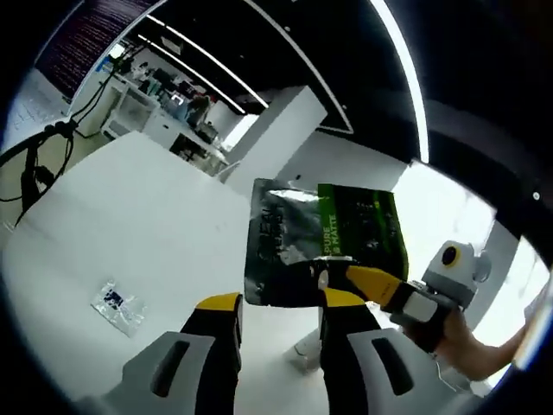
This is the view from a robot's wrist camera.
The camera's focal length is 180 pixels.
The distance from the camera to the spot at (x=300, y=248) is 16 centimeters.
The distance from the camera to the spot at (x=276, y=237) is 16 centimeters.
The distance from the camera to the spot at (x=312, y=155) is 366 centimeters.
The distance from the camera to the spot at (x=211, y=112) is 481 centimeters.
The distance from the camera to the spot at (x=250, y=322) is 28 centimeters.
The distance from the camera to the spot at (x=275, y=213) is 17 centimeters.
